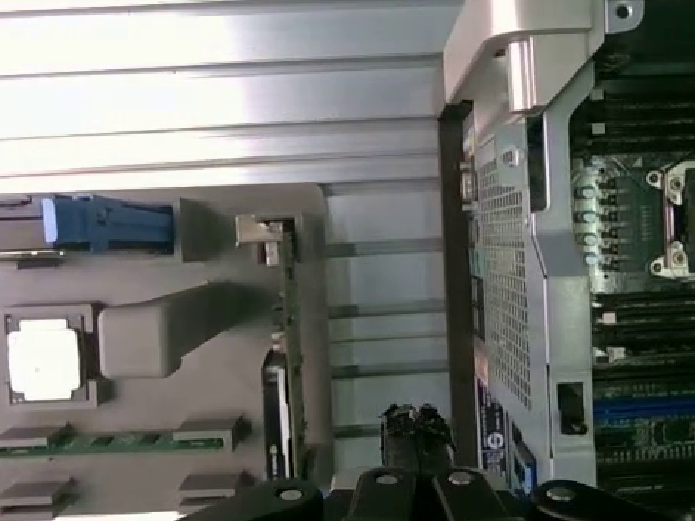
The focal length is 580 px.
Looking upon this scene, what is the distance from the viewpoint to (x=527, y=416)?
241mm

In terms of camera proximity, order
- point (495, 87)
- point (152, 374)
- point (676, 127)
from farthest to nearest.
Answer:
1. point (676, 127)
2. point (495, 87)
3. point (152, 374)

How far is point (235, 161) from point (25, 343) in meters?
0.169

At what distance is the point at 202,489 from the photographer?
0.359m

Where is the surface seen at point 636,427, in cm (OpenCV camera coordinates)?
(18.4, 10.6, 35.7)

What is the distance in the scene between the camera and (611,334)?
348mm

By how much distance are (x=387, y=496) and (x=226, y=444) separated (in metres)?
0.276

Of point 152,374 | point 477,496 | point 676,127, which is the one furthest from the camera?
point 676,127

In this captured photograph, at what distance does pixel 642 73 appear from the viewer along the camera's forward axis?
34.3 cm

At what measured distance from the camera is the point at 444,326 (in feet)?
1.239

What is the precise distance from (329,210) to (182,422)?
16.7 centimetres

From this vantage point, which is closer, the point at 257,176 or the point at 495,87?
the point at 495,87

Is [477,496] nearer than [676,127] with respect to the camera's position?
Yes

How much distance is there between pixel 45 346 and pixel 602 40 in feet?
1.138

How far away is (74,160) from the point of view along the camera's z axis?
1.260 ft

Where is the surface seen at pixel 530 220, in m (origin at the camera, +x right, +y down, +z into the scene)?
(0.071, -0.016, 0.222)

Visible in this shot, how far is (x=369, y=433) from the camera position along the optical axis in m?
0.383

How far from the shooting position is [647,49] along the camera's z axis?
0.967 feet

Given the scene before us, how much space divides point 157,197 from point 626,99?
29.8cm

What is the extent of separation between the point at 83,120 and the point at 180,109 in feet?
0.207

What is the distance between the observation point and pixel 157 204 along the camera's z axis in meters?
0.328

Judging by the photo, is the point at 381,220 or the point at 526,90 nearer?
the point at 526,90

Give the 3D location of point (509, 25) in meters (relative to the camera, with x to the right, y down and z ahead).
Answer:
(0.059, -0.086, 0.207)
